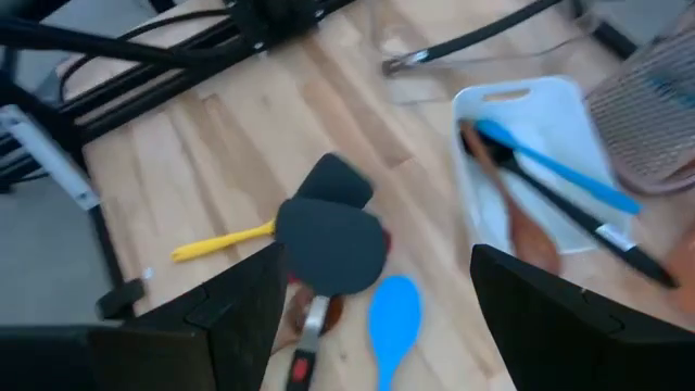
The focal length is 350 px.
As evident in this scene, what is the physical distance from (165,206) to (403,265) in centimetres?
33.2

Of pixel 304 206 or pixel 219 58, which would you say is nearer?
pixel 304 206

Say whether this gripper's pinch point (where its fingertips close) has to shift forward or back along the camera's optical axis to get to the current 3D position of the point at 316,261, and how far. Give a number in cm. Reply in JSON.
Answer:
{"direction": "forward", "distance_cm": 28.2}

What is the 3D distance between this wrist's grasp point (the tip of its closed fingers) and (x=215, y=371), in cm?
6.0

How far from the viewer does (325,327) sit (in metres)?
0.397

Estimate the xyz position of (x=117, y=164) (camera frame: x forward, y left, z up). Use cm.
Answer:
(52.0, 34.1, 4.8)

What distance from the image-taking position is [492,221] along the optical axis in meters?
0.422

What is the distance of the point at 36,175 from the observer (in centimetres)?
52.8

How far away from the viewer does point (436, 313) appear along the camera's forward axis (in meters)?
0.400

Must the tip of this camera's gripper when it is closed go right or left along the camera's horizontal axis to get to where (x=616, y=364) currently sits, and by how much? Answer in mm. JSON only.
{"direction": "right", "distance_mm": 31}

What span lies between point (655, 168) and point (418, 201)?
259 millimetres

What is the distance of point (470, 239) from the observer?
42.3cm

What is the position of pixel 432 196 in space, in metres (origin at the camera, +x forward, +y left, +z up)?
(0.449, -0.108, 0.001)

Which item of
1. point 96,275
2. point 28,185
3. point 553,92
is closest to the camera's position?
point 553,92

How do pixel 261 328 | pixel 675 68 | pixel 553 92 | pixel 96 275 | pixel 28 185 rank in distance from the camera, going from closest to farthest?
pixel 261 328 → pixel 675 68 → pixel 553 92 → pixel 96 275 → pixel 28 185

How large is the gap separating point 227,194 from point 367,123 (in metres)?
0.217

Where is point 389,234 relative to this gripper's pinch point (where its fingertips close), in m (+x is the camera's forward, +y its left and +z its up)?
(0.327, -0.041, -0.027)

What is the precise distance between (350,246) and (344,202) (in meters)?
0.064

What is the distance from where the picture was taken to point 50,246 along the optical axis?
485 mm

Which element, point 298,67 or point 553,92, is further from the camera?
point 298,67

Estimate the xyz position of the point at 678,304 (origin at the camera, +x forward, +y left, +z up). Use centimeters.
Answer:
(36.5, -34.3, -11.2)

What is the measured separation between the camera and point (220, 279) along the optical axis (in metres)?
0.079

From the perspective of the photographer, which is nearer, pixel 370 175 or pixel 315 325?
pixel 315 325

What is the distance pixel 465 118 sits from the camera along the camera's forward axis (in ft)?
1.440

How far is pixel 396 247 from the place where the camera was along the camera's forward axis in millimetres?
431

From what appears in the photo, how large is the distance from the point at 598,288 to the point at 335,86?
1.389 ft

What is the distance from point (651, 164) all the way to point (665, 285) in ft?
0.534
